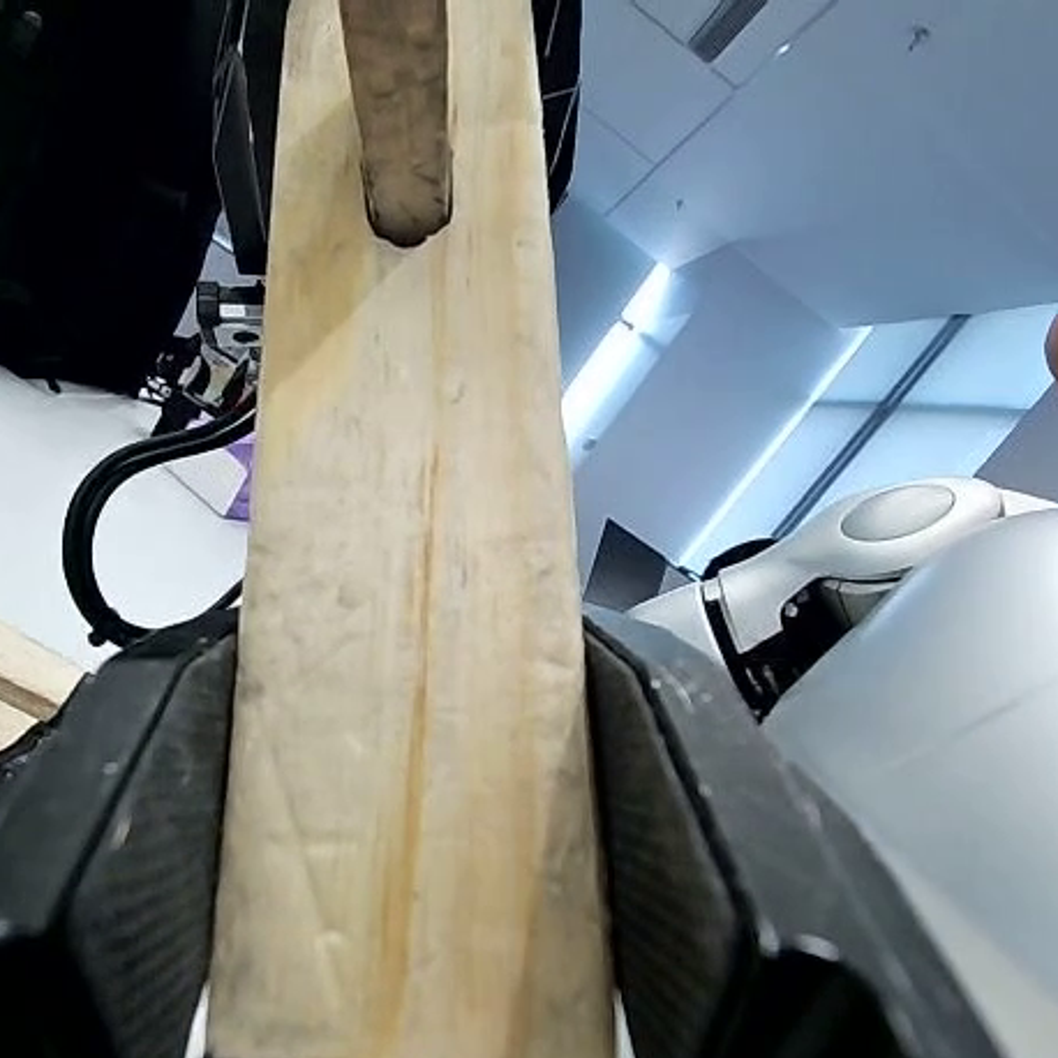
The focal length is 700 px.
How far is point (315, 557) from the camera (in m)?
0.086
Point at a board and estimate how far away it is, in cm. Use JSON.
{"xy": [414, 918], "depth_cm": 7.1}
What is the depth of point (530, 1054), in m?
0.066
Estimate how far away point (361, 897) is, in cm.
7.1
